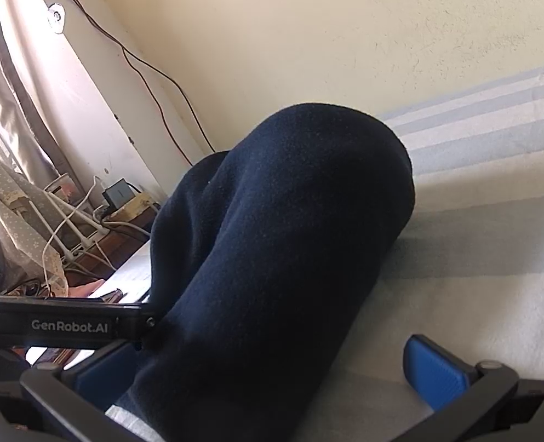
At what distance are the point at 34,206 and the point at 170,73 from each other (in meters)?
0.42

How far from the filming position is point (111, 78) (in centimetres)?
82.7

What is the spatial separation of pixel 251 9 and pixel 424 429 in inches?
29.09

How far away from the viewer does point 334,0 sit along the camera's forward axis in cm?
57.5

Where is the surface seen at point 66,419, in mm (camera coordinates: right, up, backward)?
(-40, -37, -65)

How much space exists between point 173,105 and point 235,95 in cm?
19.0

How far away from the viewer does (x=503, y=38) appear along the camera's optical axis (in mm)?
432

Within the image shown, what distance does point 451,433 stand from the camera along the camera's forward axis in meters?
0.06

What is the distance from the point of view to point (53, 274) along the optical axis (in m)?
0.61

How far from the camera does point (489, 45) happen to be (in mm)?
451

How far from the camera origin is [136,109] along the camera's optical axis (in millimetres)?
858

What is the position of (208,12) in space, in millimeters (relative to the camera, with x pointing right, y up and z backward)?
(-123, 406, -715)

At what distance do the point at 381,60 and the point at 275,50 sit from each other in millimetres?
203

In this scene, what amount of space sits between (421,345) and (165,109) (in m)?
0.90

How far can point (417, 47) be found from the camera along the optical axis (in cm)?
53.2

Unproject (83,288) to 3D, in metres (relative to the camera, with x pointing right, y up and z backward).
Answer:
(-0.300, -0.101, -0.596)

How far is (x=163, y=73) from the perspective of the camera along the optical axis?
87.1 cm

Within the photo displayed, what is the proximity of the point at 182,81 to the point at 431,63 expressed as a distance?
540 mm
